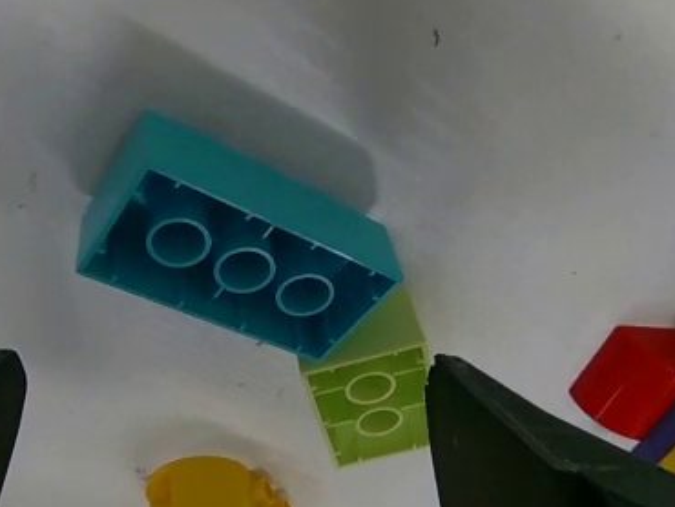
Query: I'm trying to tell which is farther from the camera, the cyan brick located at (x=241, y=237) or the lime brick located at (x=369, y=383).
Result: the lime brick
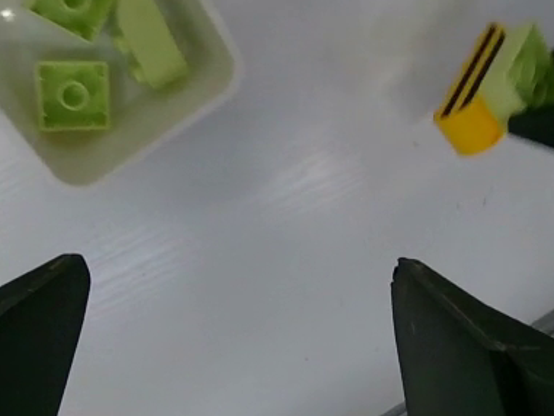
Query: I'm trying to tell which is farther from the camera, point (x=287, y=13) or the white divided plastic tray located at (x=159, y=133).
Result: point (x=287, y=13)
